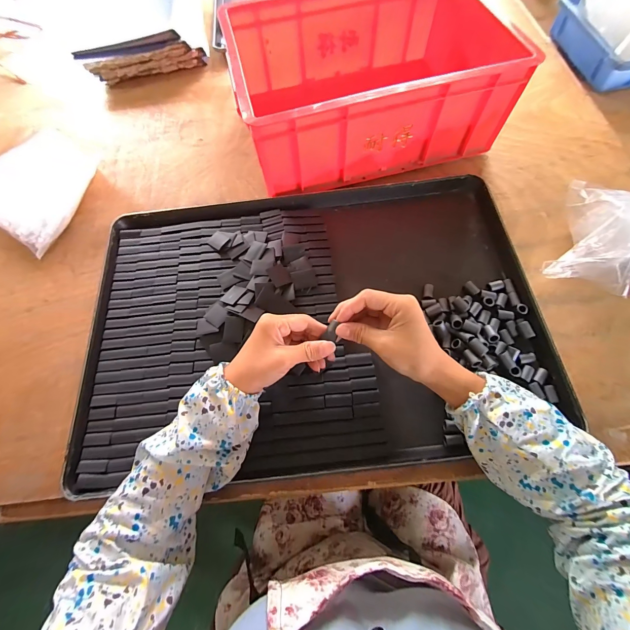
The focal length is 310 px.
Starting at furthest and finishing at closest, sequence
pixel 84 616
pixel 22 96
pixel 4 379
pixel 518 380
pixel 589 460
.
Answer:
1. pixel 22 96
2. pixel 4 379
3. pixel 518 380
4. pixel 589 460
5. pixel 84 616

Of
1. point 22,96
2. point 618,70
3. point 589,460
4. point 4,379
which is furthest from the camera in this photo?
point 22,96

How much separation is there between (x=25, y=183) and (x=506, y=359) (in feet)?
2.630

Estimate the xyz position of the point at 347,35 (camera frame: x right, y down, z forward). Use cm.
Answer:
(5.9, -51.1, 53.8)

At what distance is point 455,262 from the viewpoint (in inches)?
17.57

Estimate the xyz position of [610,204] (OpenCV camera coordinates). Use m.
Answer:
(0.377, -0.142, 0.386)

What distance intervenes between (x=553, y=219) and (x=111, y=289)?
0.669m

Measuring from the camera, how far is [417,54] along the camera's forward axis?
0.590 m

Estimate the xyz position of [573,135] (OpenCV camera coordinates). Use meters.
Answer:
(0.452, -0.316, 0.523)

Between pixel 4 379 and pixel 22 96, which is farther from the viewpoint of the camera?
pixel 22 96

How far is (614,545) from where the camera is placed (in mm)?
255

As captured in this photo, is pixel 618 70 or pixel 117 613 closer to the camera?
pixel 117 613

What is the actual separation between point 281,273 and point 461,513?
1.603 feet

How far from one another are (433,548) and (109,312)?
0.582 metres

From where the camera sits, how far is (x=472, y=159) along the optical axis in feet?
1.696

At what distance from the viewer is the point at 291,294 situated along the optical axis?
0.420 metres

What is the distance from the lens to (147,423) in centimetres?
38.0

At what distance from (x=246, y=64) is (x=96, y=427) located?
62.8cm

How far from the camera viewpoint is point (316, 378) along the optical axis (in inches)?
15.24

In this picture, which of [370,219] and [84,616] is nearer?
[84,616]

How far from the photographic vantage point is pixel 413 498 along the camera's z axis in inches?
19.60

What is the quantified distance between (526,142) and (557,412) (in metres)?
0.477

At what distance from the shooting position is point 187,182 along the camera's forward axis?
1.781 feet
